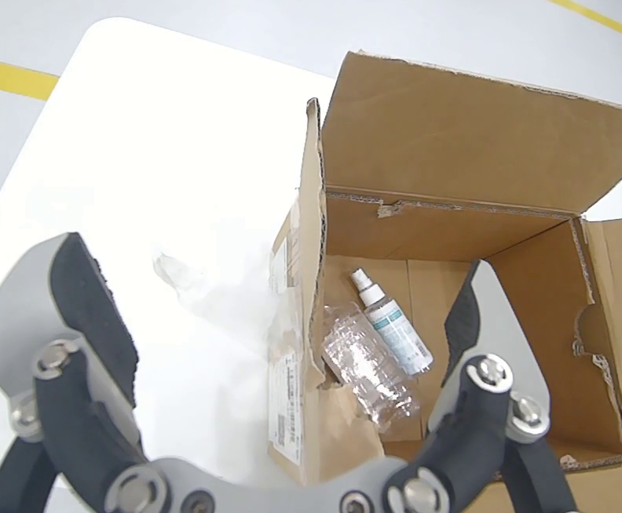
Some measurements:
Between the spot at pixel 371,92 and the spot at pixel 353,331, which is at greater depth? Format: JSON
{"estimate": "spot at pixel 353,331"}

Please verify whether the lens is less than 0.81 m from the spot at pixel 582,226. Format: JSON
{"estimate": true}

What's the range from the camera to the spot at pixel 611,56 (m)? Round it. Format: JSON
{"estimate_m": 2.06}

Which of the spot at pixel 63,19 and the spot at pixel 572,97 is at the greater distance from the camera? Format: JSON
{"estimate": "spot at pixel 63,19"}

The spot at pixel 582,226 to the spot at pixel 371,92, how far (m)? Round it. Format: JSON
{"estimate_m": 0.29}

